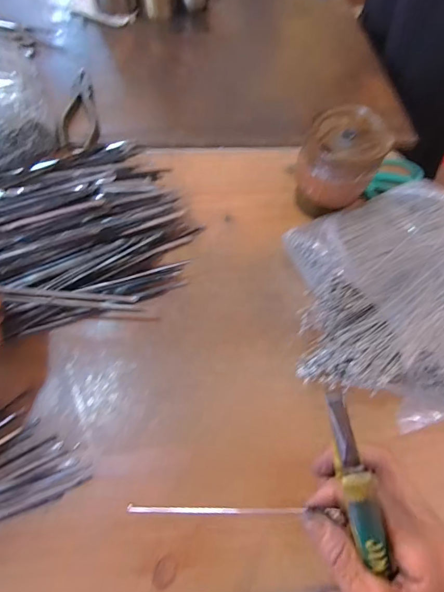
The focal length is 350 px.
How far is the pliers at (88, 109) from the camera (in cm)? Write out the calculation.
Opposite edges: (82, 69), (82, 147)
Physical span parallel to the image plane ≈ 10.7 cm
Span in pixels = 147 − 69 = 78 px
Depth = focal length × physical span / span in pixels = 350 × 10.7 / 78 = 48.0 cm
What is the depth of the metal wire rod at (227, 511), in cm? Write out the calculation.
Opposite edges: (127, 510), (304, 513)
Physical span parallel to the image plane ≈ 14.9 cm
Span in pixels = √((304 − 127)² + (513 − 510)²) = 177 px
Depth = focal length × physical span / span in pixels = 350 × 14.9 / 177 = 29.5 cm
